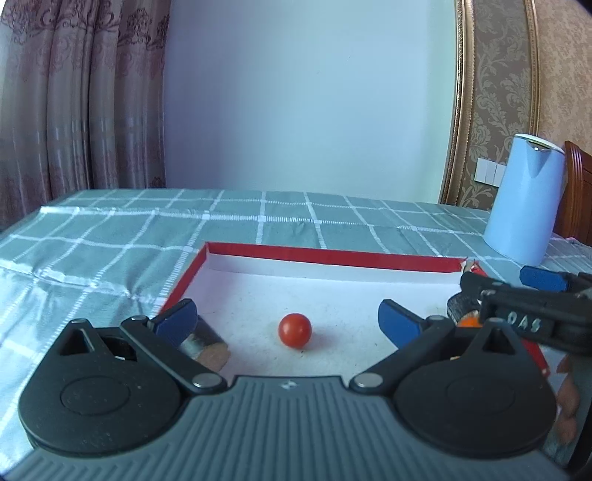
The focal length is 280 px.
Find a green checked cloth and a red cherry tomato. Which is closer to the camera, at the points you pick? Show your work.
Green checked cloth: at (99, 256), depth ~ 29.5 cm
Red cherry tomato: at (295, 329), depth ~ 20.1 cm
Depths: 20.1 < 29.5
Answer: red cherry tomato
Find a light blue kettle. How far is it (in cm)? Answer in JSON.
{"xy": [518, 229], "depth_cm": 36.6}
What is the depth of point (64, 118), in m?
0.568
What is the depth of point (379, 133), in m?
0.966
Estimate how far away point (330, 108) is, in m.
0.970
